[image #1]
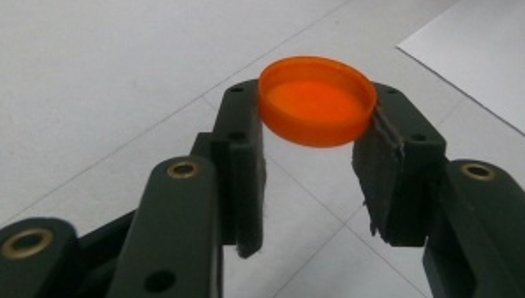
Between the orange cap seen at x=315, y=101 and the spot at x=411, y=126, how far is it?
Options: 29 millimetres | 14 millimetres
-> 29 millimetres
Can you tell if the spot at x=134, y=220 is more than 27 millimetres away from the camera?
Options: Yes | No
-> Yes
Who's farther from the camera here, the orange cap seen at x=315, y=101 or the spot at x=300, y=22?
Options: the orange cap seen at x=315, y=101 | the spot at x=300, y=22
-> the spot at x=300, y=22
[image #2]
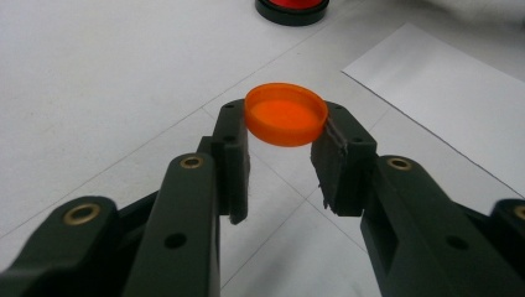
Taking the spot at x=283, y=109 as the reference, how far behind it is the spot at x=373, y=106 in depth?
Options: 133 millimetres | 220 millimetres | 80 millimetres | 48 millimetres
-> 80 millimetres
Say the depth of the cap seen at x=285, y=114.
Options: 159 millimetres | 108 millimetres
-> 108 millimetres
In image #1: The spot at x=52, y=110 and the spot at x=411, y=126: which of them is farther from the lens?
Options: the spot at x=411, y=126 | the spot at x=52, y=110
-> the spot at x=52, y=110
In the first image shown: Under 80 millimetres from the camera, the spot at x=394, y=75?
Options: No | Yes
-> No
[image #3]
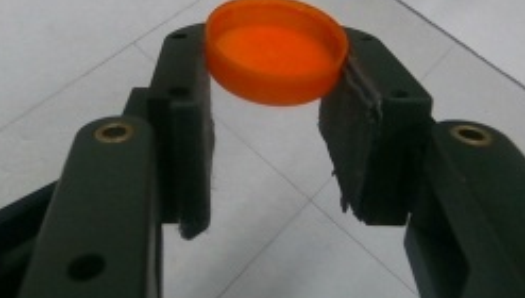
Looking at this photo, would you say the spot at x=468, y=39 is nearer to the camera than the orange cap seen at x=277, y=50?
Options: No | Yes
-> No
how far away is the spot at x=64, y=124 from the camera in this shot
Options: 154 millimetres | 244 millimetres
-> 154 millimetres
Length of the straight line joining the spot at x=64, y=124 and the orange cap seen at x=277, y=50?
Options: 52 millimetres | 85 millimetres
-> 85 millimetres
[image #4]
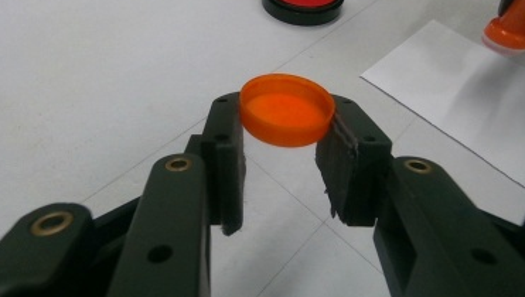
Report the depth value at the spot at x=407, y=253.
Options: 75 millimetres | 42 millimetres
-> 75 millimetres
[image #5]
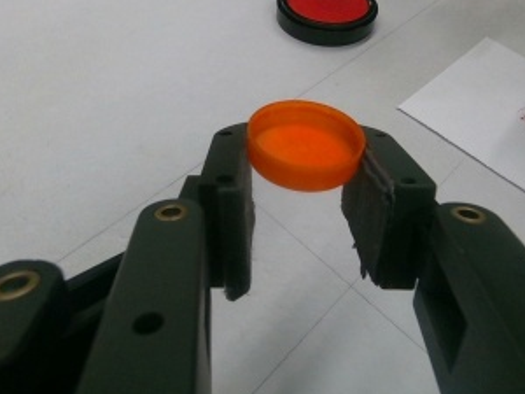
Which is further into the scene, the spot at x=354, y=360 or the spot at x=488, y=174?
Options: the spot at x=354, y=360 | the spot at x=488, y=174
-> the spot at x=488, y=174
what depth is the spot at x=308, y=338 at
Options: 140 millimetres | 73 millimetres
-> 140 millimetres
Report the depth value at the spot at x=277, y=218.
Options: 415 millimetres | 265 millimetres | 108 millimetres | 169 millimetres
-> 169 millimetres
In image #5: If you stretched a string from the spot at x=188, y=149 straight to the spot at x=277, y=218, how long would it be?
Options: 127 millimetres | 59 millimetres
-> 59 millimetres
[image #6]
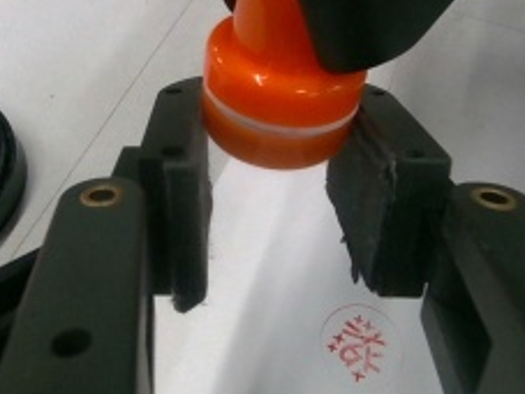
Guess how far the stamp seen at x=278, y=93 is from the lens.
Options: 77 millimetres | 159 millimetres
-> 77 millimetres
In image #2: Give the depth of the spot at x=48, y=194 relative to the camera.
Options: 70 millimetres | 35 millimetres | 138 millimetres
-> 138 millimetres
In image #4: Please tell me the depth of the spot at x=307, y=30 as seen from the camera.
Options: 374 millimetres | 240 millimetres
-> 240 millimetres
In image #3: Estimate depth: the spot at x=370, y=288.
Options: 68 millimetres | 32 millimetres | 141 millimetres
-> 141 millimetres
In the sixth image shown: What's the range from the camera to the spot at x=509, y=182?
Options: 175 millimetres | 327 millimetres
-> 175 millimetres
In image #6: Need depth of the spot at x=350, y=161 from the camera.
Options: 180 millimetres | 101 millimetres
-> 101 millimetres
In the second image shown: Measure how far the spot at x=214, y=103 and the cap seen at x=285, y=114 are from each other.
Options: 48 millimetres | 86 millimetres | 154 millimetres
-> 86 millimetres
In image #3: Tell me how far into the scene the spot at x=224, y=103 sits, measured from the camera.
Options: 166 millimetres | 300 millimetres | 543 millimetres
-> 166 millimetres
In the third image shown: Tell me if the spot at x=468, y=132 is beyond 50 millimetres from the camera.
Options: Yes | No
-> Yes
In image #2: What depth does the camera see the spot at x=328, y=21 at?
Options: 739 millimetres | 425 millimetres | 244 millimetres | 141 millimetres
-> 244 millimetres
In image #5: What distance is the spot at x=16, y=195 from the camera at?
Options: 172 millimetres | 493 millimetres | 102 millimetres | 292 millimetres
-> 172 millimetres
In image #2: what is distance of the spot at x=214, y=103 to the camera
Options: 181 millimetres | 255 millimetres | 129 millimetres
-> 181 millimetres
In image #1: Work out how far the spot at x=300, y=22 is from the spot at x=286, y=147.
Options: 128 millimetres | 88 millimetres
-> 88 millimetres
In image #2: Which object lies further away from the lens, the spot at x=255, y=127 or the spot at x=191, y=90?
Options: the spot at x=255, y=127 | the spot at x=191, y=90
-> the spot at x=191, y=90
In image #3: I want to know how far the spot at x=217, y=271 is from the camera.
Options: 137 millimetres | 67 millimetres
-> 137 millimetres
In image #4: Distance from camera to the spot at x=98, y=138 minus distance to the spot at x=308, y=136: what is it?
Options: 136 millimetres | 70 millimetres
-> 70 millimetres
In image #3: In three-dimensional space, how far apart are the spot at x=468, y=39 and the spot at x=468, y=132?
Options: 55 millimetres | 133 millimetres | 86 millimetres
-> 133 millimetres
